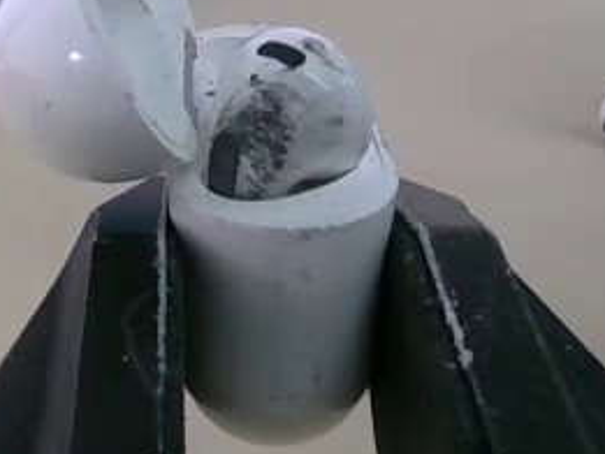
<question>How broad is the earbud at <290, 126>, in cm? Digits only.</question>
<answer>1.4</answer>
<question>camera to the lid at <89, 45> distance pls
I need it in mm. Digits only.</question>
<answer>67</answer>
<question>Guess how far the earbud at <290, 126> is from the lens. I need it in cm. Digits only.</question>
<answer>7.3</answer>
